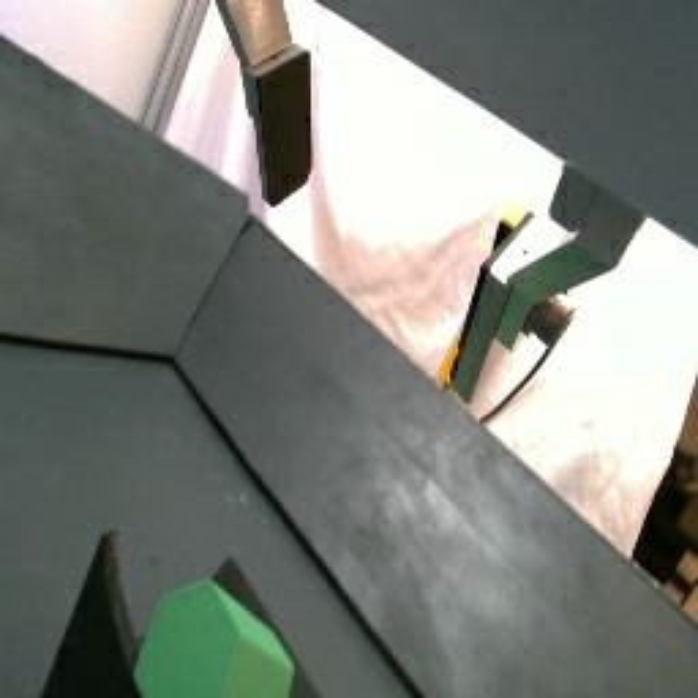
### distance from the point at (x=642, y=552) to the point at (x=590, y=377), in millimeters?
The distance is about 4266 millimeters.

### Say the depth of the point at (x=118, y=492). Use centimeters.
It's roughly 31.6 centimeters from the lens.

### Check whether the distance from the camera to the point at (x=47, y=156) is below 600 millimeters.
yes

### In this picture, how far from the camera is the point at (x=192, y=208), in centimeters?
Somewhere near 54.8 centimeters.

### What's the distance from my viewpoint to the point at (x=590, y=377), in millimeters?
About 452 millimeters.

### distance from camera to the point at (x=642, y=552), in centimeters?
Maybe 373.1 centimeters.

